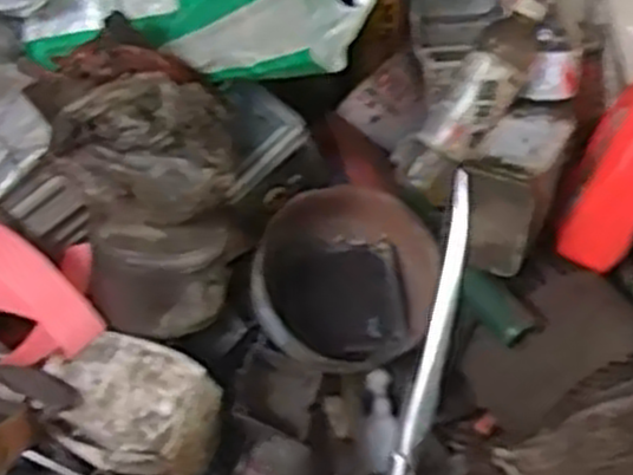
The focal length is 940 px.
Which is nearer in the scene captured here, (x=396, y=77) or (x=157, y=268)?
(x=157, y=268)

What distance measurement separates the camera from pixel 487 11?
1.007 m

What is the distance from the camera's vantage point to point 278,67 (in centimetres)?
79.8

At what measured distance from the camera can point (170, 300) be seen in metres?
0.873

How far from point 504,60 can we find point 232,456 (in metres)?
0.478

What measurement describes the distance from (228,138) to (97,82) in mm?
143

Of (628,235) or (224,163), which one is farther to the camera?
(628,235)

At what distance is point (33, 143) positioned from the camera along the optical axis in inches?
35.97

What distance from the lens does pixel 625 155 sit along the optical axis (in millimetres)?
913

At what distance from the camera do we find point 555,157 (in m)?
0.922

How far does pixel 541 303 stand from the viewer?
0.921m

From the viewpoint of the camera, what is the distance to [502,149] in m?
0.911

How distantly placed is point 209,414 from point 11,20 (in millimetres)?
499

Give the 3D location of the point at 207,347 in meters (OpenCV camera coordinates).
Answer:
(-0.110, 0.110, 0.940)

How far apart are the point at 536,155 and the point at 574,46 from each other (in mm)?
164

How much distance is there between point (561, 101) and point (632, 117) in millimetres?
104

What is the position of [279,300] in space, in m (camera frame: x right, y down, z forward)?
(-0.040, 0.067, 1.007)

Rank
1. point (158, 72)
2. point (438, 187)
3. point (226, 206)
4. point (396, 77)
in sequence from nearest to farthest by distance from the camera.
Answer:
point (158, 72) < point (226, 206) < point (438, 187) < point (396, 77)

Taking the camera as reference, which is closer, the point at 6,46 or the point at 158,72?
the point at 158,72

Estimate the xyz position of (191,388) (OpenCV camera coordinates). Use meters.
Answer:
(-0.112, 0.135, 0.844)

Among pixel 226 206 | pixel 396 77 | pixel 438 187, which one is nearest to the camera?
pixel 226 206

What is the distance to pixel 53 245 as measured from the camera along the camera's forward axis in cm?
94.4

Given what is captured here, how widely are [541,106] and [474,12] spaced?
12.6 centimetres
